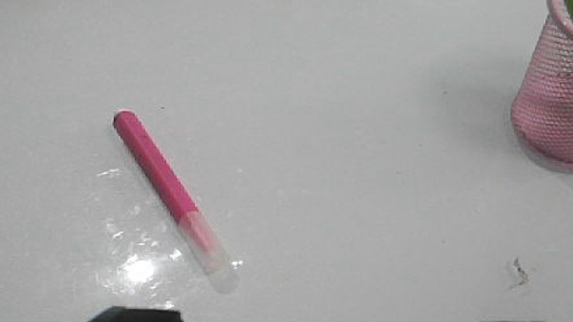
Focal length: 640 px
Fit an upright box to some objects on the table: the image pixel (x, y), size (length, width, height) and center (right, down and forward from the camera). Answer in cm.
1. pink marker: [209, 253]; [13.8, 1.7, 1.6]; [-6.8, 2.2, 39.4] cm

